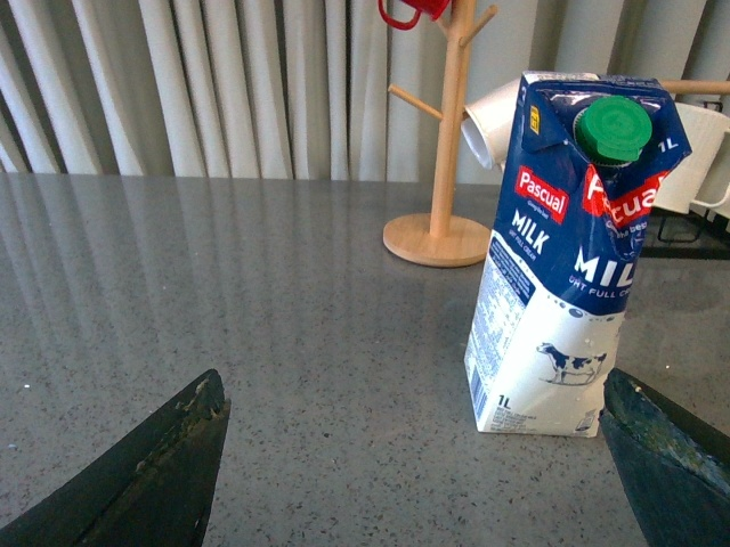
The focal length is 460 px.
What's the approach distance from the fingertips to the wooden mug tree @ <445, 239>?
1: 37.8 cm 2: 77.3 cm
1
What's the approach distance from the fingertips to the cup @ <487, 125>?
1: 36.4 cm 2: 67.3 cm
1
Side offset from my fingertips to the cup @ <487, 125>?
1: left by 10.7 cm 2: right by 10.7 cm
2
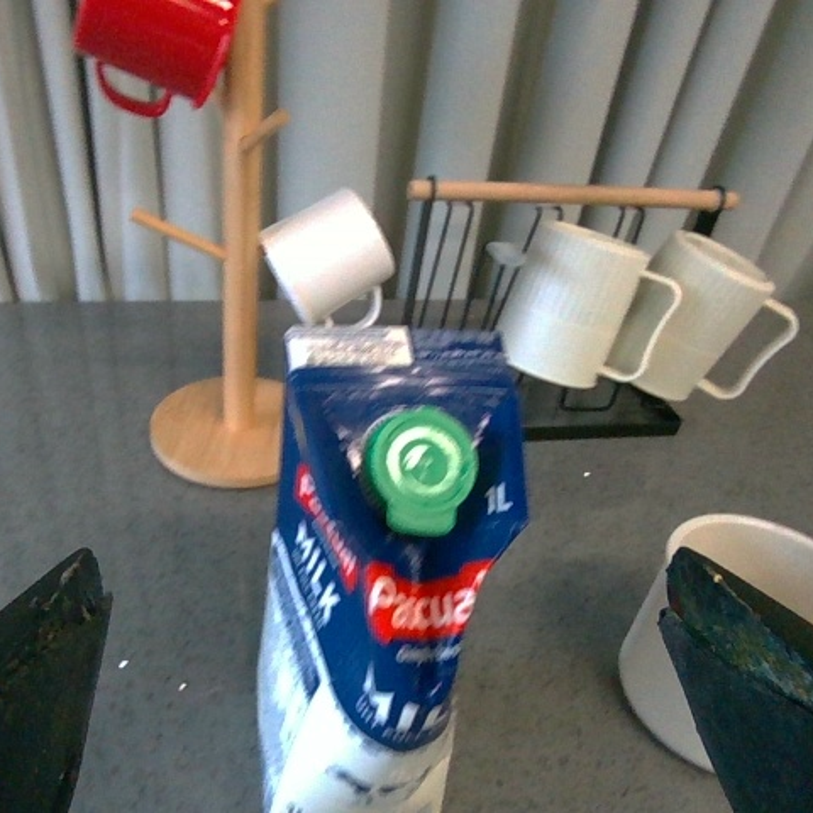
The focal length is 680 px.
What's the approach distance from the fingertips to the red cup @ <170, 43>?
1: 14.2 cm 2: 28.5 cm
2
What's the approach distance from the fingertips to the small white cup @ <580, 275>?
1: 48.5 cm 2: 33.6 cm 3: 23.3 cm 4: 16.2 cm
2
Side offset from my fingertips to the small white cup @ <580, 275>?
1: right by 16.2 cm 2: left by 16.2 cm
1
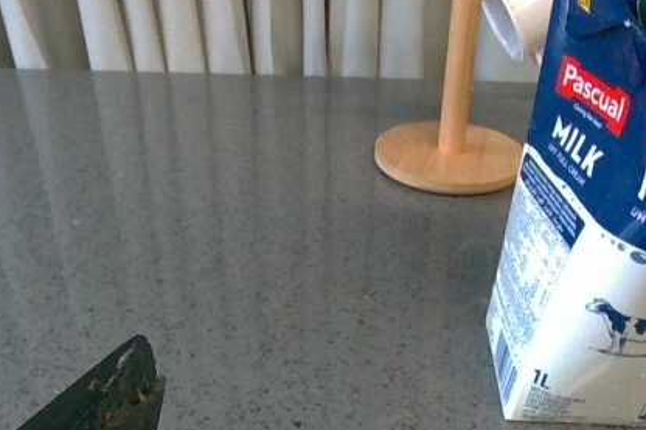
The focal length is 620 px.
What's the approach distance from the fingertips to the cup @ <516, 6>?
1: 72.0 cm 2: 36.3 cm
2
What's the approach distance from the fingertips to the wooden mug tree @ <448, 157>?
1: 10.0 cm 2: 73.5 cm 3: 37.9 cm 4: 19.5 cm
3
Side offset from my fingertips to the cup @ <516, 6>?
1: left by 10.7 cm 2: right by 10.7 cm
2
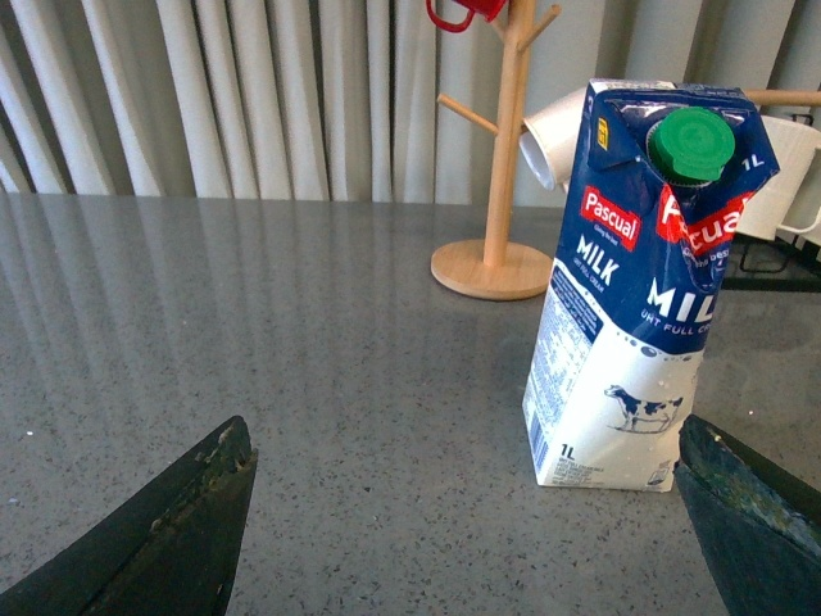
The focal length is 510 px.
What's the approach distance from the fingertips to the wooden mug tree @ <491, 268>?
1: 60.8 cm 2: 38.0 cm 3: 23.7 cm
2
Side offset from my fingertips to the wooden mug tree @ <491, 268>?
1: left by 7.2 cm 2: right by 7.2 cm
2
